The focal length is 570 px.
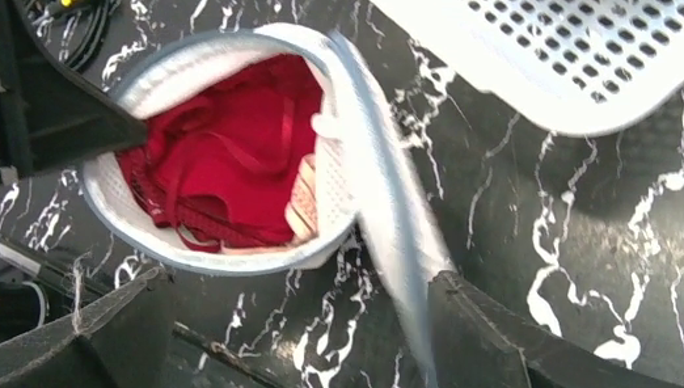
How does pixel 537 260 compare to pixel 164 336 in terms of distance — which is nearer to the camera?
pixel 164 336

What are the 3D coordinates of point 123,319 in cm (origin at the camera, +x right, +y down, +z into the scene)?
(-4.3, 2.5, 10.9)

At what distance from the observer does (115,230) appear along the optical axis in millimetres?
351

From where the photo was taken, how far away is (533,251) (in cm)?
34.7

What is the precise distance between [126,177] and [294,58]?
13.2cm

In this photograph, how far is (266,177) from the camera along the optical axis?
35.2 centimetres

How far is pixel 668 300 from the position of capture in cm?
30.9

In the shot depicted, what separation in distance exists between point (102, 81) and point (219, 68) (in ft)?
1.03

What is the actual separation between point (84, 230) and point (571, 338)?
0.44 meters

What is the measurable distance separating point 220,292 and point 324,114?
7.83 inches

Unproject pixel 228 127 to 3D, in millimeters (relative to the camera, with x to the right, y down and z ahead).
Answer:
(-71, -41, 354)

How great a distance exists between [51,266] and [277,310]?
0.28m

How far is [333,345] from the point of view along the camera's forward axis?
0.39 meters

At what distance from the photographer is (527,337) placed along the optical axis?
9.4cm

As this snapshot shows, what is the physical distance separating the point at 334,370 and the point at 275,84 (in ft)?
0.64

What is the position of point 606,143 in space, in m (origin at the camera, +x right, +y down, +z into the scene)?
(0.158, -0.030, 0.344)

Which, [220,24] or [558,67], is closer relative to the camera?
[558,67]

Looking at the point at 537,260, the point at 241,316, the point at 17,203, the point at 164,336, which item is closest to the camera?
the point at 164,336

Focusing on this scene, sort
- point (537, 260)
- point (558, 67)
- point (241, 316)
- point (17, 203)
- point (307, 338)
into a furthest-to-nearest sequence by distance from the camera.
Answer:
1. point (17, 203)
2. point (241, 316)
3. point (307, 338)
4. point (558, 67)
5. point (537, 260)

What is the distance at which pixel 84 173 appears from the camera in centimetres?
34.9

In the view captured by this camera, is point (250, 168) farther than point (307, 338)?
No

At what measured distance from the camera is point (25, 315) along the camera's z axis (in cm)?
50.5

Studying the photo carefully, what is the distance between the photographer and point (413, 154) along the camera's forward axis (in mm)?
401
